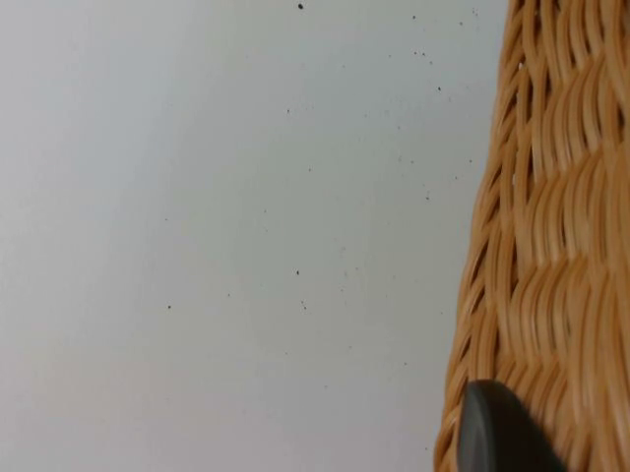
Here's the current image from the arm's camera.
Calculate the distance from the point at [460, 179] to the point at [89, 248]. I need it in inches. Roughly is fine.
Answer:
In the real scene, the point at [460, 179] and the point at [89, 248] are separated by 7 inches, point to point.
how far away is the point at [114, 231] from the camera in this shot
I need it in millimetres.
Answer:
Seen from the camera, the point at [114, 231] lies at a depth of 236 millimetres.
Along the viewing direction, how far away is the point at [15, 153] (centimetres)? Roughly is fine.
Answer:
The range from the camera to the point at [15, 153] is 23 centimetres.
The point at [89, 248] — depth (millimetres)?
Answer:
The estimated depth of the point at [89, 248] from the camera is 232 millimetres.
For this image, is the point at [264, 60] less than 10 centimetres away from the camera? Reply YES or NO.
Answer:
NO
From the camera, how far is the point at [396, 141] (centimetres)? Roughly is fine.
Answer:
Measured from the camera, the point at [396, 141] is 28 centimetres away.
